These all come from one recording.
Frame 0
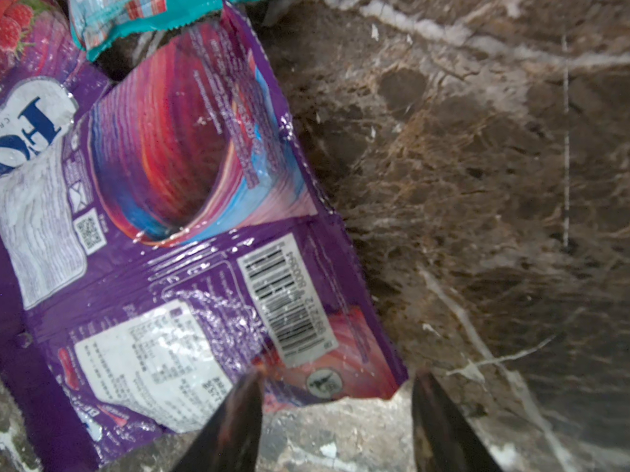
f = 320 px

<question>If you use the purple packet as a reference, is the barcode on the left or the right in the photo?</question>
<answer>right</answer>
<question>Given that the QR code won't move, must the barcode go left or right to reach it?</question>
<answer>left</answer>
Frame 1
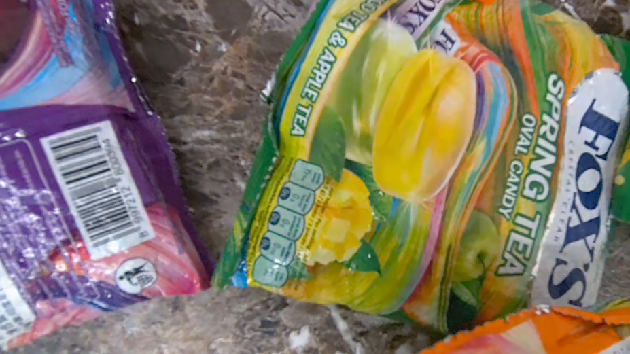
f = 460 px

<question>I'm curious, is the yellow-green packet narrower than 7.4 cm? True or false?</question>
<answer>false</answer>
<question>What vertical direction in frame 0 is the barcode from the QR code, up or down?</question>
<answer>down</answer>
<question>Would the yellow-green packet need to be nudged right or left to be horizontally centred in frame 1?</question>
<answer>left</answer>
